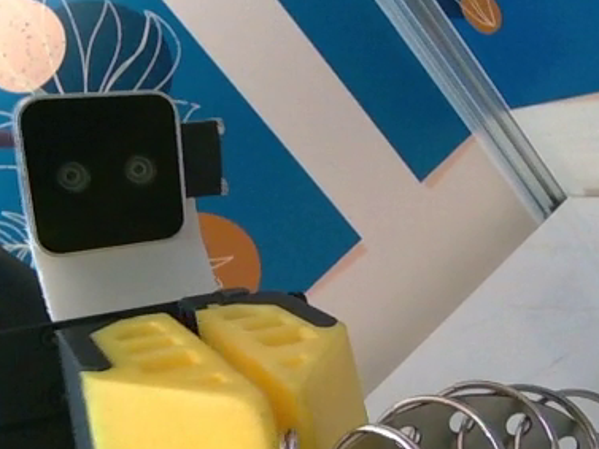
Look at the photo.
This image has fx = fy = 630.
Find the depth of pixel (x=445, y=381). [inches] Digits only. 26.2
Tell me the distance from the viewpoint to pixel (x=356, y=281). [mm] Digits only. 804
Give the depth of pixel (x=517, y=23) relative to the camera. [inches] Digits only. 27.3
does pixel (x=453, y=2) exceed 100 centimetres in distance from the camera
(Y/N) N
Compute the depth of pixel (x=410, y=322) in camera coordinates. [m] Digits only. 0.829
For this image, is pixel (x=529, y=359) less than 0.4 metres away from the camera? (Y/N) N
